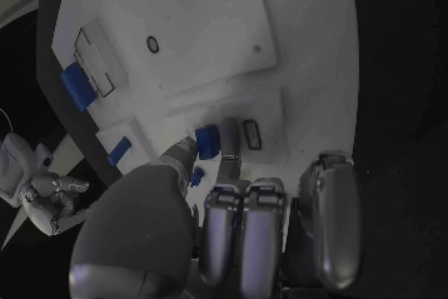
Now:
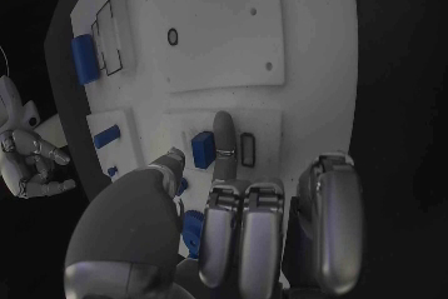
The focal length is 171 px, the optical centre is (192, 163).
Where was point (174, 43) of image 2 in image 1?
[156, 50]
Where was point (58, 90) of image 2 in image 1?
[63, 116]
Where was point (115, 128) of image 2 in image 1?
[125, 139]
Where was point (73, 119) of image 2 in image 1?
[85, 138]
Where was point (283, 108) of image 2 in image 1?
[281, 85]
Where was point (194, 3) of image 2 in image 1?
[163, 4]
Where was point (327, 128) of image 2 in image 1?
[331, 96]
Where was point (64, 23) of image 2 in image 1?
[48, 57]
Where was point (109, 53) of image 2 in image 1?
[98, 76]
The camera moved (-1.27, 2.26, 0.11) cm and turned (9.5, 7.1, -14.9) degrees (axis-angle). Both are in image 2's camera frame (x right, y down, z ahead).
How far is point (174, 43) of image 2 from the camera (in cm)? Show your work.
Same point in image 1: (156, 50)
Lens distortion: too large to triangulate
Depth ≈ 13.1 cm
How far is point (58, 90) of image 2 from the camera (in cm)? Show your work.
Same point in image 1: (63, 116)
Lens distortion: too large to triangulate
Depth ≈ 42.4 cm
